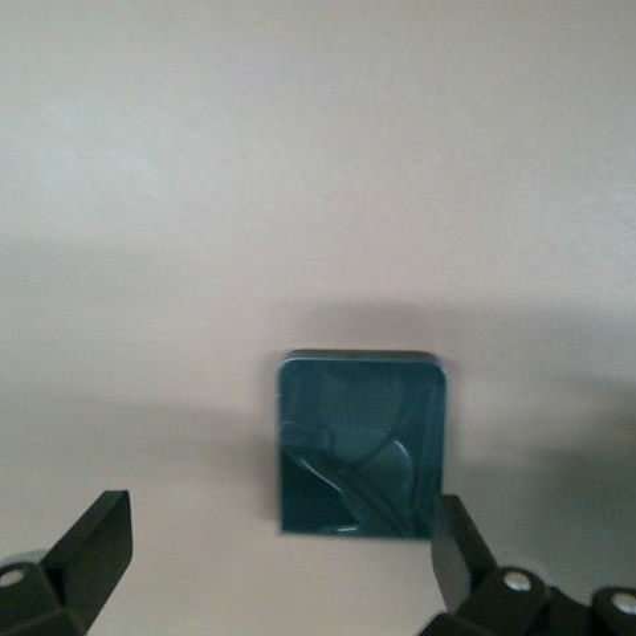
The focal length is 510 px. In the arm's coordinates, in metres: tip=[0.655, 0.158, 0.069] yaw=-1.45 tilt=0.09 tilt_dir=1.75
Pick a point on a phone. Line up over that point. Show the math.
Phone: pixel (358, 445)
Where the gripper would land: (306, 439)
Error right in the image ≈ 0.023 m
Error up in the image ≈ -0.003 m
Image right, in the arm's axes = (cos(yaw), sin(yaw)) = (cos(-1.45), sin(-1.45)) = (0.121, -0.993)
Image up, in the arm's axes = (-sin(yaw), cos(yaw)) = (0.993, 0.121)
Move = error right × image right + error up × image up = 0.023 × (0.121, -0.993) + (-0.003) × (0.993, 0.121) = (0.000, -0.023) m
New position = tip + move = (0.655, 0.158) + (0.000, -0.023) = (0.655, 0.135) m
Distance to move = √(0.000² + (-0.023)²) = 0.023 m
Lined up before the move (within 0.02 m)? 0.023 ≥ 0.02, so no
